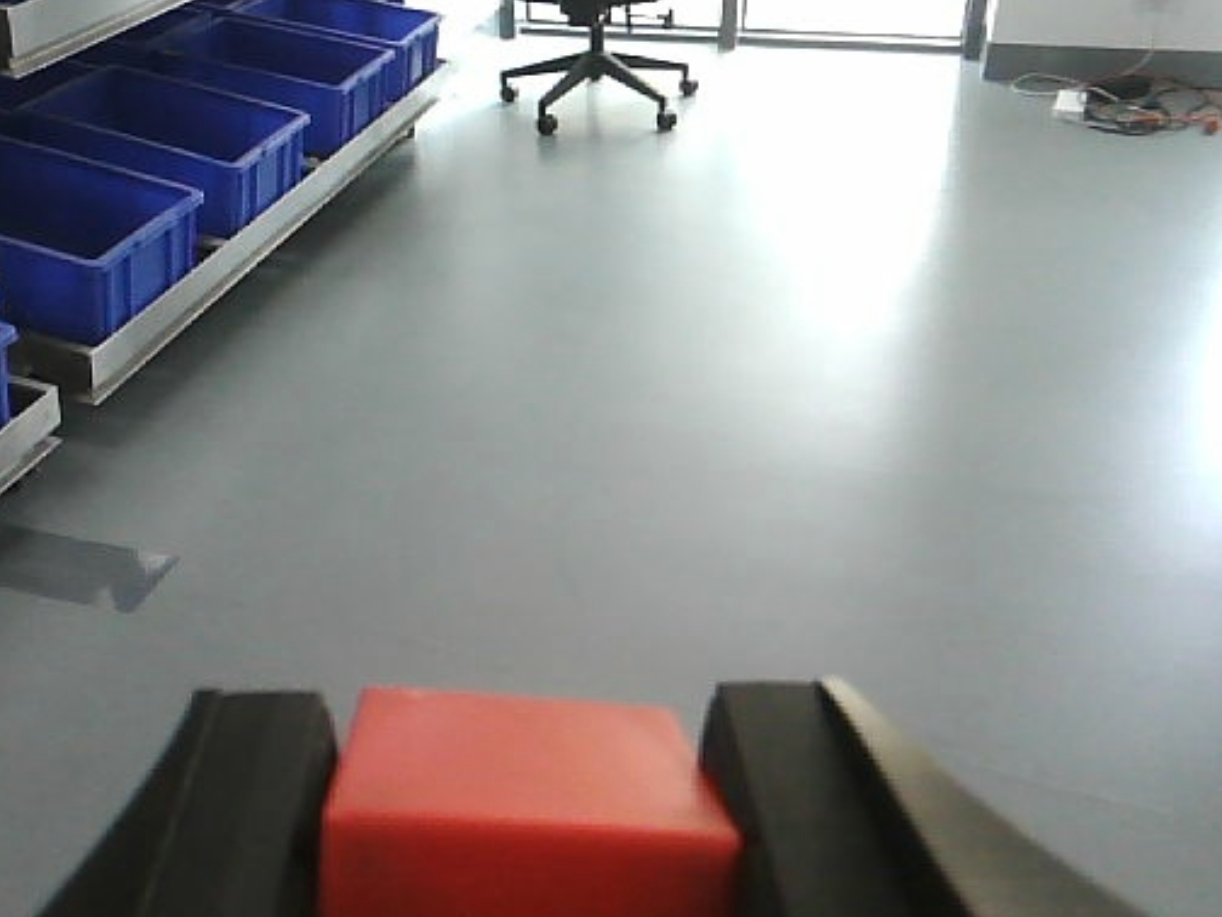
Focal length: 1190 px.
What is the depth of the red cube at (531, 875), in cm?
9.2
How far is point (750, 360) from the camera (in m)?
2.32
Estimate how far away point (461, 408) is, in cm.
220.3
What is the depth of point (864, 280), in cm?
260.4
